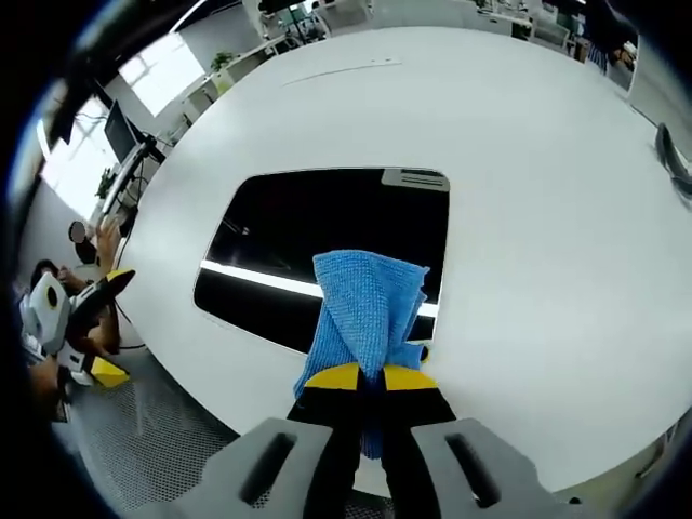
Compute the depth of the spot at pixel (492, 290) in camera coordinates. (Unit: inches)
about 5.3 inches
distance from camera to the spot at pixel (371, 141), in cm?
about 21.7 centimetres
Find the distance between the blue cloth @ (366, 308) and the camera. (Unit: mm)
about 109 millimetres
